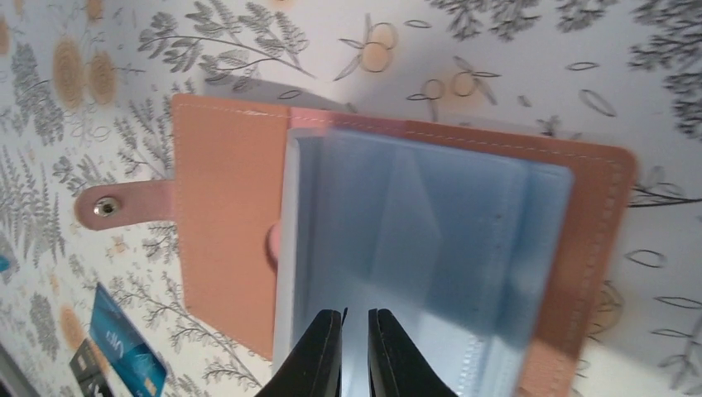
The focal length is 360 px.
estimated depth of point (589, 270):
87 millimeters.
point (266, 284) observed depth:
141 millimeters.
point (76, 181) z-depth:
234 millimeters.
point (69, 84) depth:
220 millimeters.
